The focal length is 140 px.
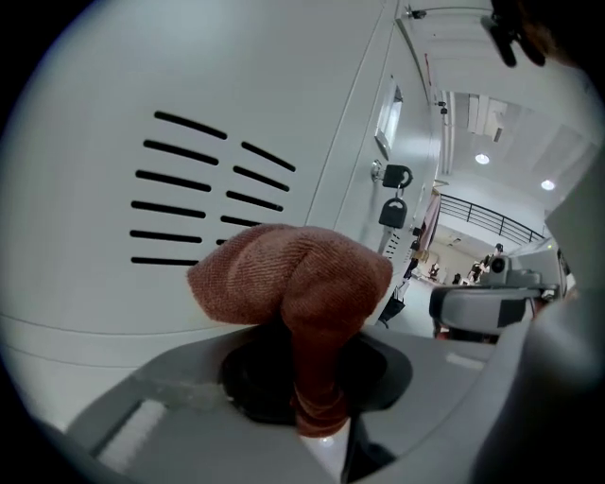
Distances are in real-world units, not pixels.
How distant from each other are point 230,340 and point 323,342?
4.9 centimetres

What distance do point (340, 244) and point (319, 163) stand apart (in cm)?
4.8

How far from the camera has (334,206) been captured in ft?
0.317

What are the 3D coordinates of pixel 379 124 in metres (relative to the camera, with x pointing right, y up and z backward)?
(0.068, 0.111, -0.100)

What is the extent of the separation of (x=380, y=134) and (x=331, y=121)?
0.073 metres

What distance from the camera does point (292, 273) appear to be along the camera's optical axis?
0.071 metres

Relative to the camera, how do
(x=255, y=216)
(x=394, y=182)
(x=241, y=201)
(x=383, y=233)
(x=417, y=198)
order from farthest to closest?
(x=417, y=198), (x=383, y=233), (x=394, y=182), (x=255, y=216), (x=241, y=201)

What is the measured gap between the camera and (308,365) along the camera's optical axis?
68 millimetres

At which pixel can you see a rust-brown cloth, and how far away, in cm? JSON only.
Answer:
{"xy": [293, 275], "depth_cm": 7.0}

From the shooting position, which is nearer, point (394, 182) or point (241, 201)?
point (241, 201)

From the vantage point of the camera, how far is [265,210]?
74 mm

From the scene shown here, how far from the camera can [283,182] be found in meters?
0.066

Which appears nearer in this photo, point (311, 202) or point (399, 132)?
point (311, 202)

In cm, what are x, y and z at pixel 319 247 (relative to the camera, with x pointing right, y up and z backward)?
(0.6, -0.1, -7.1)

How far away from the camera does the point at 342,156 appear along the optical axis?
0.278 ft

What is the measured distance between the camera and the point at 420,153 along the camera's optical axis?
0.752ft

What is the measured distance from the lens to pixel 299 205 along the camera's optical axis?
0.077m

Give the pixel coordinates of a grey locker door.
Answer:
(112,113)
